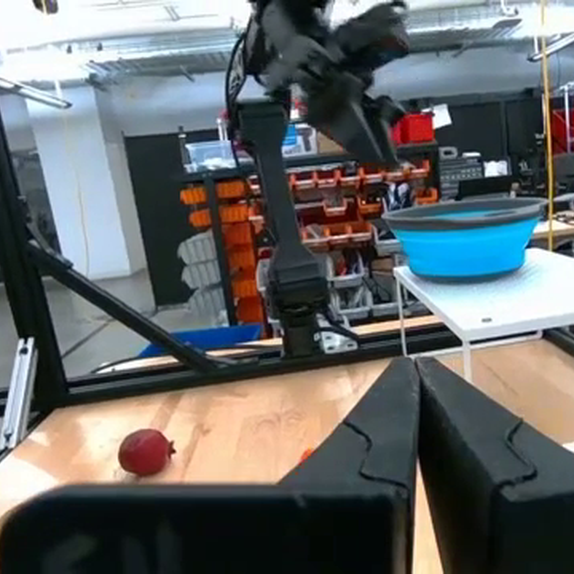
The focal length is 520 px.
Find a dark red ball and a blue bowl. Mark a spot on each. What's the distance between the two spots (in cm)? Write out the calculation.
Dark red ball: at (147, 448), depth ≈ 51.6 cm
Blue bowl: at (463, 238), depth ≈ 55.1 cm
Gap in the image plane ≈ 38.8 cm
Depth gap = 55.1 - 51.6 = 3.5 cm
Distance = sqrt(gap in the image plane^2 + depth gap^2) = sqrt(38.8^2 + 3.5^2) = 39.0 cm
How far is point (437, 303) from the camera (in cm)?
52.0
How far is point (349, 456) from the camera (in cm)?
6.4
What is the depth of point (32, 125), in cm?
473.6
